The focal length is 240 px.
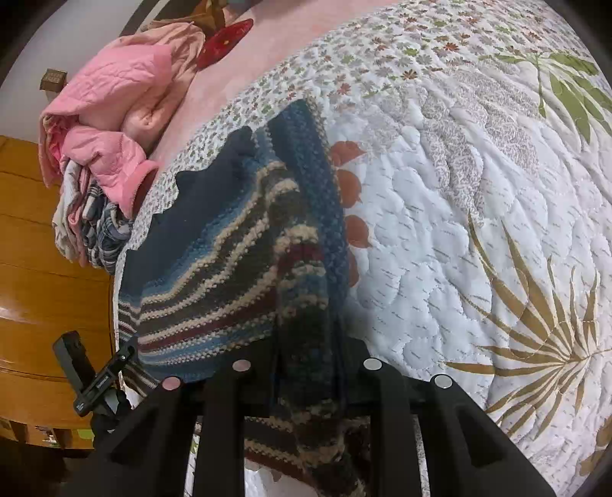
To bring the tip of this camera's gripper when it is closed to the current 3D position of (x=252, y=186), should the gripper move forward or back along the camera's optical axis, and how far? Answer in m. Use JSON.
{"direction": "forward", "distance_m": 0.022}

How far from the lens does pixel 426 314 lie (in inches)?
3.86

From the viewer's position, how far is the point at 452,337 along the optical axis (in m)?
0.088

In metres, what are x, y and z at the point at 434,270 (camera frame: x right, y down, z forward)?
(0.060, 0.005, 0.099)

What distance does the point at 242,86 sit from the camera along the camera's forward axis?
265 millimetres

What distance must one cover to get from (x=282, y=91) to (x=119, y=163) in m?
0.507

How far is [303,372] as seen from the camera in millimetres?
82

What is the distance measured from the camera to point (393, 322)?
0.108m

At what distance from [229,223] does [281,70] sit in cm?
21.0

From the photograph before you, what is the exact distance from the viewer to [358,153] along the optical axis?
13.2cm

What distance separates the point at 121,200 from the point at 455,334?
2.117 ft

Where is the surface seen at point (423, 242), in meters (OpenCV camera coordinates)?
(0.056, -0.009, 0.104)

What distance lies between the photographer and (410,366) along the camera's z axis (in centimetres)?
9.9

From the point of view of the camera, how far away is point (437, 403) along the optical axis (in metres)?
0.054

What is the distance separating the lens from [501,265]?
0.078m

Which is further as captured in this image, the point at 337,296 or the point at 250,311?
the point at 250,311

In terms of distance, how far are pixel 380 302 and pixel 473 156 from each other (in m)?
0.092

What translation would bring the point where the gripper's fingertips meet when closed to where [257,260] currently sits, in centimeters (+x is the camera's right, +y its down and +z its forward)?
(-2.9, -3.7, 0.5)

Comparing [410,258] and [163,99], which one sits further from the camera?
[163,99]

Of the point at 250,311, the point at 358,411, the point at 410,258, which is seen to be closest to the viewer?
the point at 358,411

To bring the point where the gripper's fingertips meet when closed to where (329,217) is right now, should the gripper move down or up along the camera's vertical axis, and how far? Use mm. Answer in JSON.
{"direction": "up", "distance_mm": 58}

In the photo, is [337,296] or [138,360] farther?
[138,360]

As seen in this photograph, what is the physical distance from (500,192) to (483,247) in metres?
0.030

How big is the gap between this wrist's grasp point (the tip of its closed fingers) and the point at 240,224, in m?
0.078

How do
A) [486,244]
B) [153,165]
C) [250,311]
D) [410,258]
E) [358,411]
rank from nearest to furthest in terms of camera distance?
[358,411]
[486,244]
[410,258]
[250,311]
[153,165]

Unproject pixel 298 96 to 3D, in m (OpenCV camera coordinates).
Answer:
(-0.008, -0.154, 0.181)

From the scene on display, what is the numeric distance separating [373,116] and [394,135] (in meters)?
0.025
